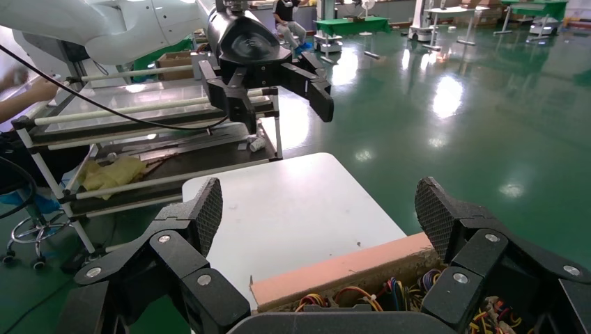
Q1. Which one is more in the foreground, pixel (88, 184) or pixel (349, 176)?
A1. It looks like pixel (349, 176) is nearer.

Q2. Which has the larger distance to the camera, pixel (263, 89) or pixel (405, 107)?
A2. Pixel (405, 107) lies farther out.

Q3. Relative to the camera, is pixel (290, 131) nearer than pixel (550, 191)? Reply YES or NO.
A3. NO

